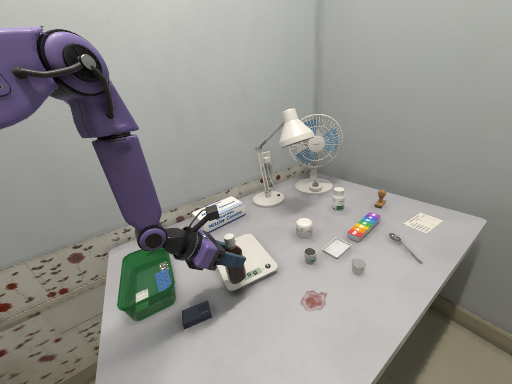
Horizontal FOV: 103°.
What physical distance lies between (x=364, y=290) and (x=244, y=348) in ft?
1.122

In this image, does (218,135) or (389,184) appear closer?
(218,135)

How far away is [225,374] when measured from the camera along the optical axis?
411mm

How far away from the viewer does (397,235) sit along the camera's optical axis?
72.5 cm

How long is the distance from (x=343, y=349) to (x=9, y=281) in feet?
3.507

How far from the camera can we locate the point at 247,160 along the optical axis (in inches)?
43.63

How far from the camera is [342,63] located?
3.527 feet

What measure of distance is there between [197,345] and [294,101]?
118.2 cm

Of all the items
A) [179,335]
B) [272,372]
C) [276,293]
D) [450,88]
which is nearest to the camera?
[272,372]

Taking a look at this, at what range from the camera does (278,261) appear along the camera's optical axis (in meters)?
0.675

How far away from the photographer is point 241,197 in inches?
45.23

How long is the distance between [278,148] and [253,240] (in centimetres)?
64.4

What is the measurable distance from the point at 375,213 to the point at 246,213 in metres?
0.569

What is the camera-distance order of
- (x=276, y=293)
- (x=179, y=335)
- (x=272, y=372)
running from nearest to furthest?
1. (x=272, y=372)
2. (x=179, y=335)
3. (x=276, y=293)

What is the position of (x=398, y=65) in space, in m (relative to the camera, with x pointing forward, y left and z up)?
(0.883, -0.622, 0.552)

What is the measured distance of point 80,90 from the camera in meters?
0.243

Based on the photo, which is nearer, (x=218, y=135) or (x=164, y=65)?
(x=164, y=65)

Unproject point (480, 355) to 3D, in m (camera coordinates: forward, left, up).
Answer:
(0.886, -0.983, -0.716)

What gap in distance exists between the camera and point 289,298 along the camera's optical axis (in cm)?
54.9

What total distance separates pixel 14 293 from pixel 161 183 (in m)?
0.614

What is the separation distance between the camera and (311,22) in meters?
1.082

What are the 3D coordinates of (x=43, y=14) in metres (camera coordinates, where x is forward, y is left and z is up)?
(0.578, 0.607, 0.507)

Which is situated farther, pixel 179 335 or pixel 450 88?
pixel 450 88
